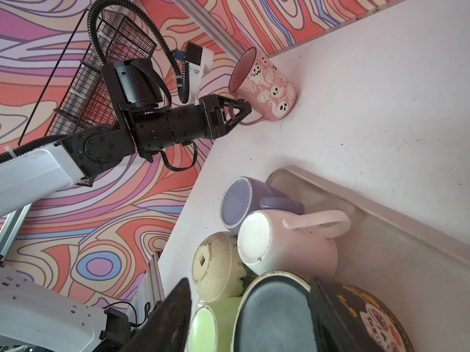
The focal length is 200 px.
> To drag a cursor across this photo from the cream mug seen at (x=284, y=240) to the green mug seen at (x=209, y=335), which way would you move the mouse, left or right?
left
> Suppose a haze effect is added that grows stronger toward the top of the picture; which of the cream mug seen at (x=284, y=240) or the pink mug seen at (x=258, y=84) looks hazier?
the pink mug
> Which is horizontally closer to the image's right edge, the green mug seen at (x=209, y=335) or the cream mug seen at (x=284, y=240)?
the cream mug
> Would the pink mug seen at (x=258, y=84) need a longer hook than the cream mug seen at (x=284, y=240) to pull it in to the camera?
yes
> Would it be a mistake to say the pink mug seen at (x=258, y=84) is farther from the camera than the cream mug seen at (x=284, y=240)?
no
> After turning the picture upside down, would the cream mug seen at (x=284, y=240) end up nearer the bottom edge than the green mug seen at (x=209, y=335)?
yes
